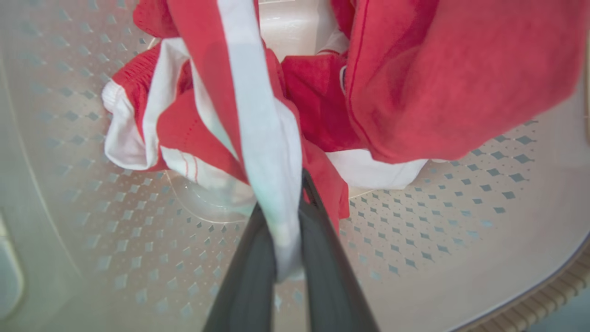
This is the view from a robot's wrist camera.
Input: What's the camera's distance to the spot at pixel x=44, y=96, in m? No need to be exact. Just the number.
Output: 0.11
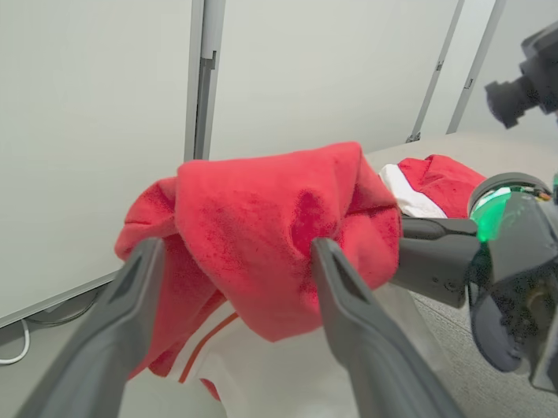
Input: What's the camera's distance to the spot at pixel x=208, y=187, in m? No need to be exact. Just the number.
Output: 0.12
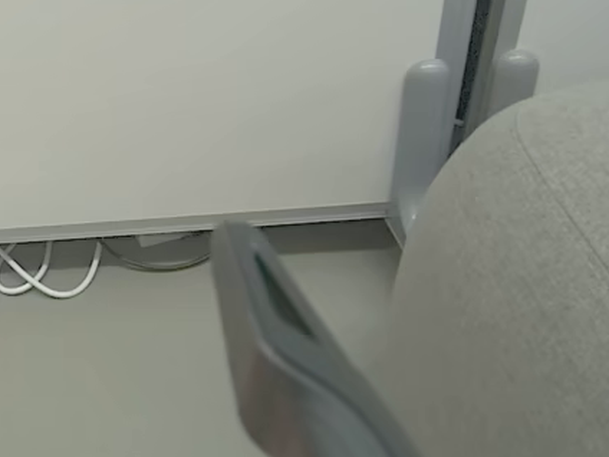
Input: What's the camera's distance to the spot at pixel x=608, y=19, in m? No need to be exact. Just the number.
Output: 0.73
